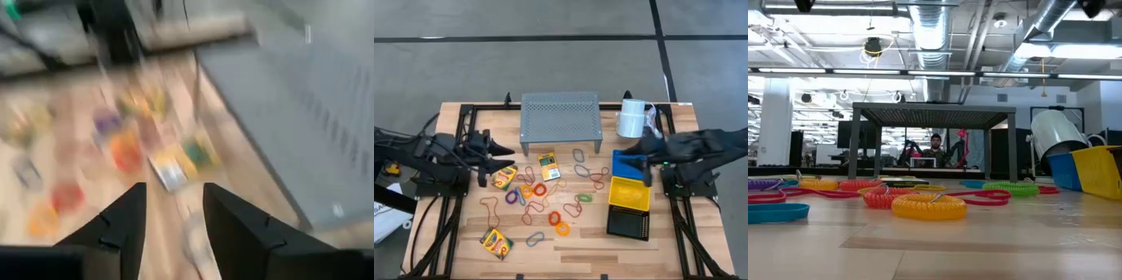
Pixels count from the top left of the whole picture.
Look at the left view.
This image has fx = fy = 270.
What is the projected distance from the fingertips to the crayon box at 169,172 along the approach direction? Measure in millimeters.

320 mm.

